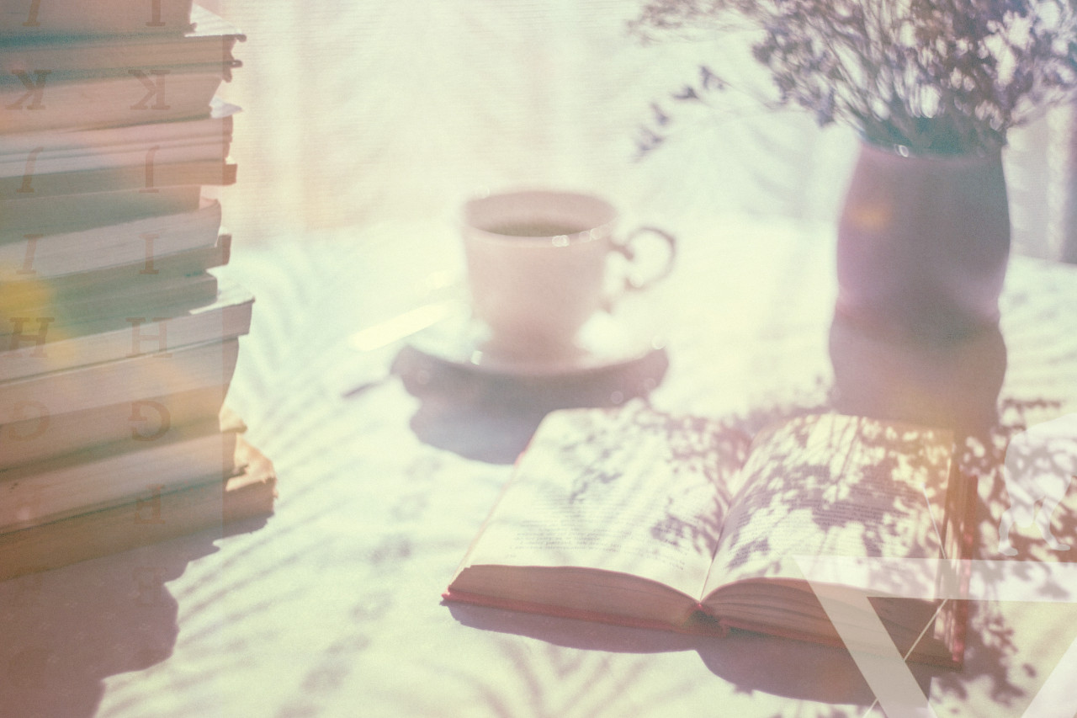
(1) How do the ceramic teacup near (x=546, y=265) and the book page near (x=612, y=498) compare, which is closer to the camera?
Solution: the book page
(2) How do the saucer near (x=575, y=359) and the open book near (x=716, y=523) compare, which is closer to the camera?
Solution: the open book
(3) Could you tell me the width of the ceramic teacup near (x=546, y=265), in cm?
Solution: 12.6 cm
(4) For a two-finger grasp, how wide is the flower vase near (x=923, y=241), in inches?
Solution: 4.0 in
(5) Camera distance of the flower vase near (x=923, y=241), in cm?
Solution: 72.9 cm
